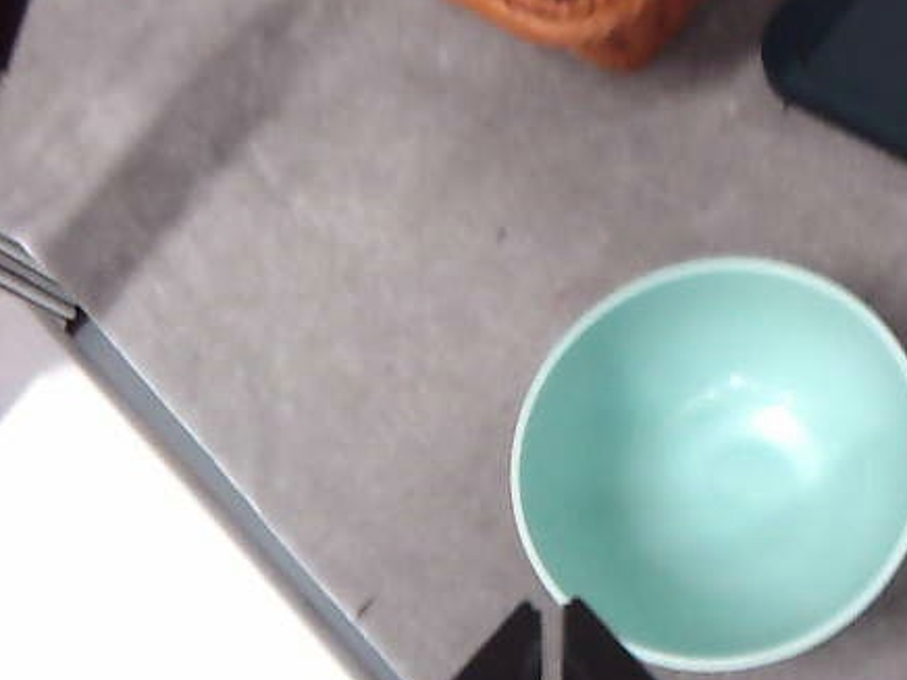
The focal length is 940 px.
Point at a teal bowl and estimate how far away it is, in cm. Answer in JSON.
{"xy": [722, 460], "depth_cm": 31.9}
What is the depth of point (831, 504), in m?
0.299
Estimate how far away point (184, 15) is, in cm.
51.8
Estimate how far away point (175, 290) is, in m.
0.448
